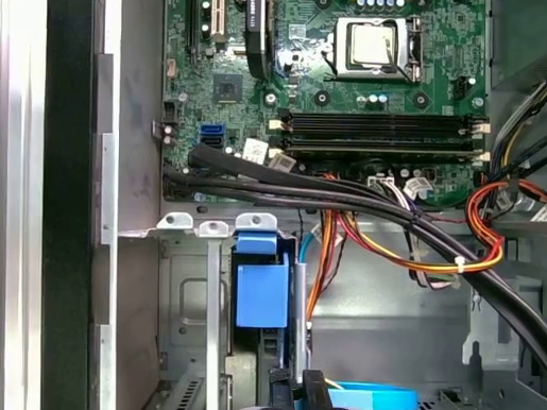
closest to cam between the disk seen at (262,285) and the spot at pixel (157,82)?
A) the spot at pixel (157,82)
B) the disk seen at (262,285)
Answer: B)
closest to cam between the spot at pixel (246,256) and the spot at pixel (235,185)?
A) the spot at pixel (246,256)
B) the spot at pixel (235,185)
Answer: A)
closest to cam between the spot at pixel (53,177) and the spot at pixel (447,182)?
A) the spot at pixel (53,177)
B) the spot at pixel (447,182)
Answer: A)
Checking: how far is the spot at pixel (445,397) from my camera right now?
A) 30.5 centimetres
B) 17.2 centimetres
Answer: A)
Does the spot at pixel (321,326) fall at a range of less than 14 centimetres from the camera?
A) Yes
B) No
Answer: B)
